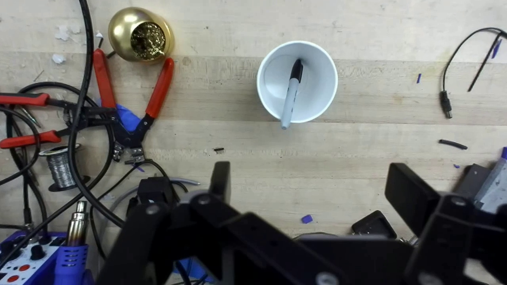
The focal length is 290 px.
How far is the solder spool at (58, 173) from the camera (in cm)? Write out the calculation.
Physical span ≈ 6.2 cm
Edge pixels: (52, 147), (62, 190)
Span in pixels = sqrt((62 - 52)^2 + (190 - 147)^2) = 44 px
Distance = focal length * physical span / span in pixels = 290 * 6.2 / 44 = 40.9 cm
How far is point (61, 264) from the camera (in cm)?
38.6
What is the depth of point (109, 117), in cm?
41.6
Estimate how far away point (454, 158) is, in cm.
46.2
